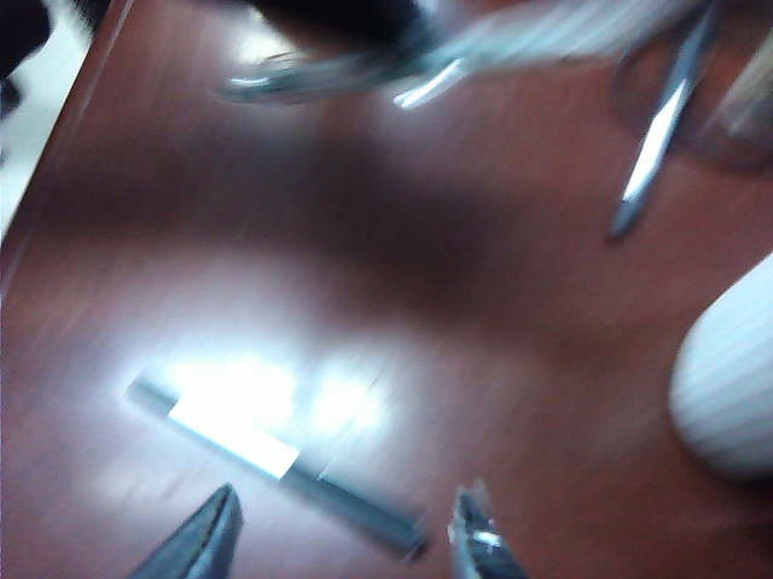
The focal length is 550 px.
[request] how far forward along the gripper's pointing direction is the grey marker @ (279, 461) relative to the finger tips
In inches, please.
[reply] Looks like 3.5 in.
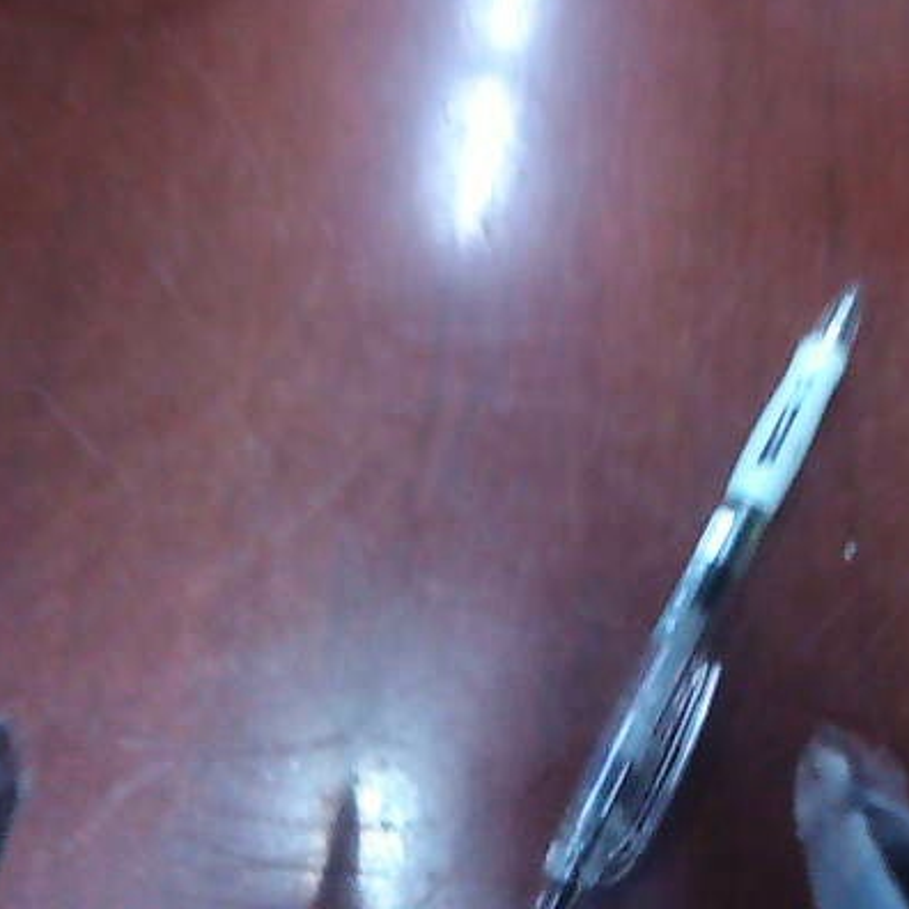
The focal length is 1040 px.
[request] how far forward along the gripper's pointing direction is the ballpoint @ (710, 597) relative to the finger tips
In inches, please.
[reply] Looks like 3.7 in.
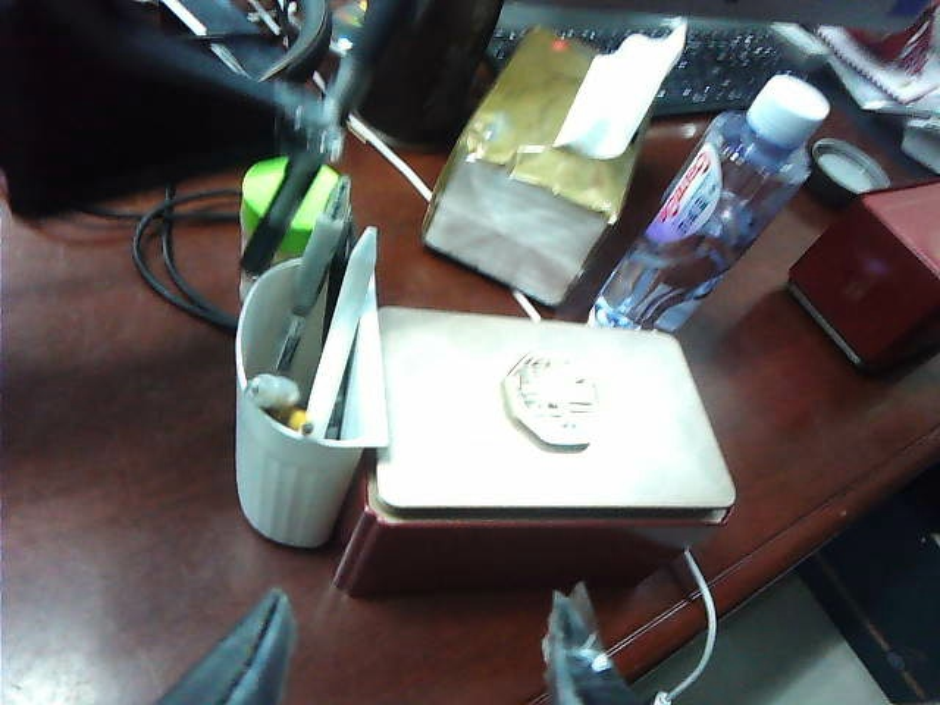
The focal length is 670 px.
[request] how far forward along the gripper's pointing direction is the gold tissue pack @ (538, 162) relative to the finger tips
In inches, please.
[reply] Looks like 12.8 in.
